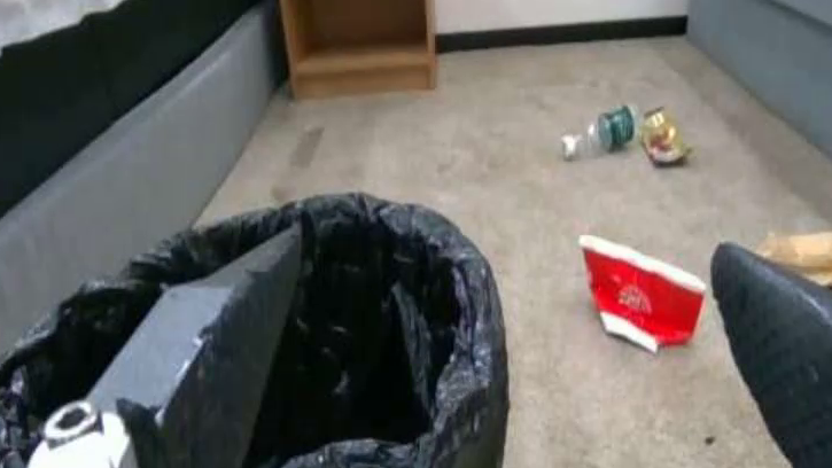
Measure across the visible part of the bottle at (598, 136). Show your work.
Physical span ≈ 17.0 cm
Edge pixels: (562, 150), (639, 121)
Apparent span = √((639 - 562)² + (150 - 121)²) = 82 px
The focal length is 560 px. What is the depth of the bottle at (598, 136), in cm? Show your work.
Depth = focal length × physical span / apparent span = 560 × 17.0 / 82 = 116.1 cm
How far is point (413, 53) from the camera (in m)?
1.558
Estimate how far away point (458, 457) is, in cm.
24.2
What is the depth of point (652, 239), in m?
0.923
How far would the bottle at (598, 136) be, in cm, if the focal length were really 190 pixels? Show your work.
Depth = focal length × physical span / apparent span = 190 × 17.0 / 82 = 39.4 cm
